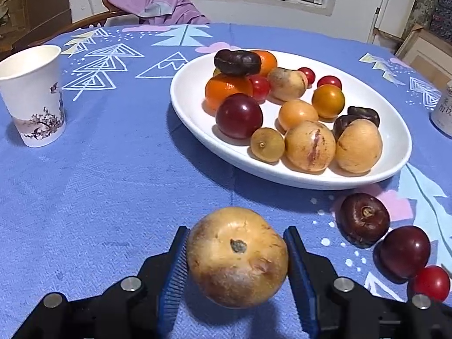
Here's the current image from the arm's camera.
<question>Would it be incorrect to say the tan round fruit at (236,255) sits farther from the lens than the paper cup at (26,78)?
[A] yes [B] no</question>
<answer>A</answer>
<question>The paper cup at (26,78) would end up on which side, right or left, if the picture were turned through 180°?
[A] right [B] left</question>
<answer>A</answer>
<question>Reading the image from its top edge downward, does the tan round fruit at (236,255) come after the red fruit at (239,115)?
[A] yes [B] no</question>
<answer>A</answer>
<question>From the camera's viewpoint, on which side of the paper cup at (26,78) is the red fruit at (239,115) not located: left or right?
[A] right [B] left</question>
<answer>B</answer>
